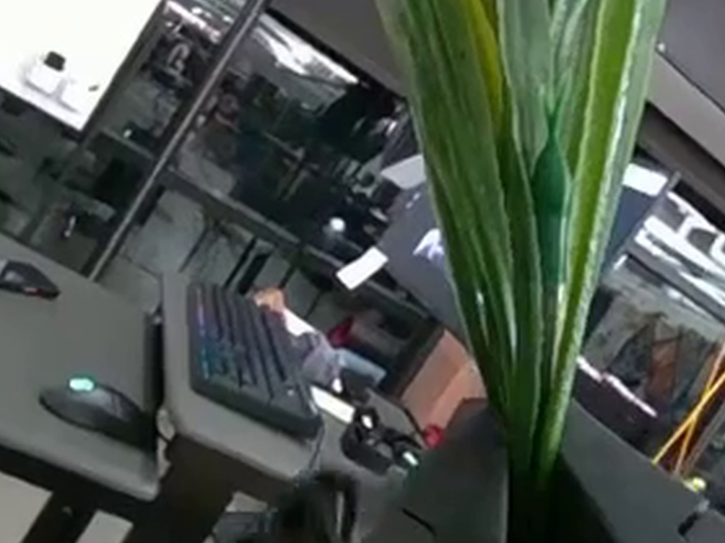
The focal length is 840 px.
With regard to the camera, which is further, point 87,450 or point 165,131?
point 165,131

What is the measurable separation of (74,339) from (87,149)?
232.0 centimetres

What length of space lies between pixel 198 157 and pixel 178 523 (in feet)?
8.85

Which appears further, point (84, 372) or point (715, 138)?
point (715, 138)

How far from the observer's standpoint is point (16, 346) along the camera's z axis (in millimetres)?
1023

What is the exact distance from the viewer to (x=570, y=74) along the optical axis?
0.09 m

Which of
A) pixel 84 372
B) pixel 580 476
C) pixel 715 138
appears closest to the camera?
pixel 580 476

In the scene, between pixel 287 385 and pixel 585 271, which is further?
pixel 287 385

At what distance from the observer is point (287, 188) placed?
360.2 cm

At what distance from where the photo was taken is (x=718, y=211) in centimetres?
391.2

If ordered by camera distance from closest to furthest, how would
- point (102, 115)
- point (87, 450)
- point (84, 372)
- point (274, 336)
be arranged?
point (87, 450) → point (84, 372) → point (274, 336) → point (102, 115)

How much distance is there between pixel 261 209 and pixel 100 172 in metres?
0.63

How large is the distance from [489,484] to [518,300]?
0.93 inches

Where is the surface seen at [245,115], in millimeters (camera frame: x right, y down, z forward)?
(-459, -630, 3517)

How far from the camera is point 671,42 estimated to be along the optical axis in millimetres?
3621

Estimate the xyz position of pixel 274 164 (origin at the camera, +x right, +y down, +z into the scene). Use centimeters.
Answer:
(-35.1, -43.8, 356.9)

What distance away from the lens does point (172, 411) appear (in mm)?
928

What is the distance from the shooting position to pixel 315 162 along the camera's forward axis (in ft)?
11.81

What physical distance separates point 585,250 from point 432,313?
111.0 centimetres

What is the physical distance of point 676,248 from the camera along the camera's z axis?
394.0 cm

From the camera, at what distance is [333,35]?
340.4 centimetres

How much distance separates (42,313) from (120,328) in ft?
0.41

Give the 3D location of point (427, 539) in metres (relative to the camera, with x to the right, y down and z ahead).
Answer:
(0.005, 0.022, 0.068)
